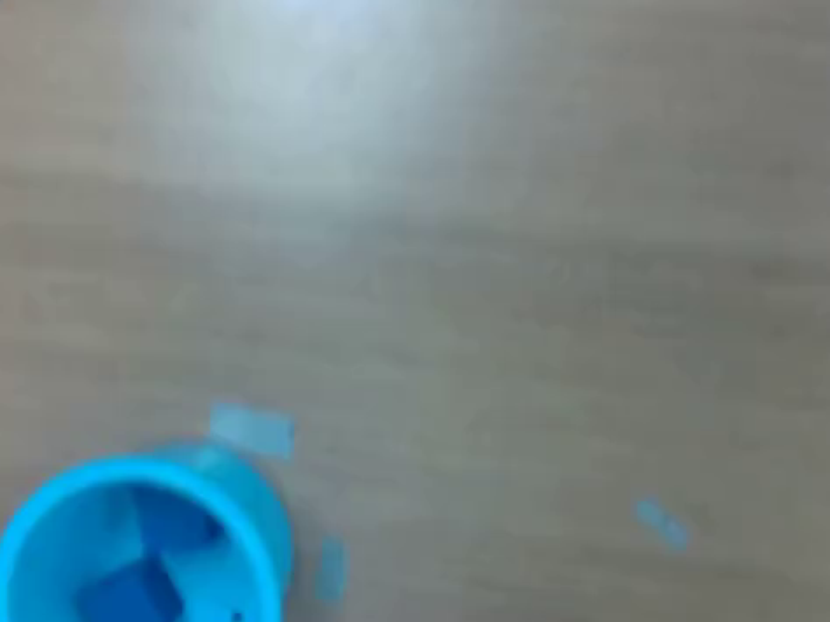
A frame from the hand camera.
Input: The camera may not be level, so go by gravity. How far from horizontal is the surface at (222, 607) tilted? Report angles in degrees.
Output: 4°
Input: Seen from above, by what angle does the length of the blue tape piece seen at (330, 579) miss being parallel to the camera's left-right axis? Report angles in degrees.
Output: 90°
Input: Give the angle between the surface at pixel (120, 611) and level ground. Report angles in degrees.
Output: 3°
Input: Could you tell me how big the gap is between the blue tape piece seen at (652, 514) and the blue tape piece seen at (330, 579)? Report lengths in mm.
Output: 112 millimeters
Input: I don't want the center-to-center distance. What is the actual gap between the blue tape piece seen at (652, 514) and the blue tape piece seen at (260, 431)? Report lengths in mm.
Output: 132 millimeters
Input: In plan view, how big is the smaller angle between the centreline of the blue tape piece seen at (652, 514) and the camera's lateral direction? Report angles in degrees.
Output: 41°
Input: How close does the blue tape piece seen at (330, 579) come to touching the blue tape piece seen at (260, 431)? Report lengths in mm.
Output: 35 millimeters
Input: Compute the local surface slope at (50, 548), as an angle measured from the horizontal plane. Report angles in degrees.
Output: 84°
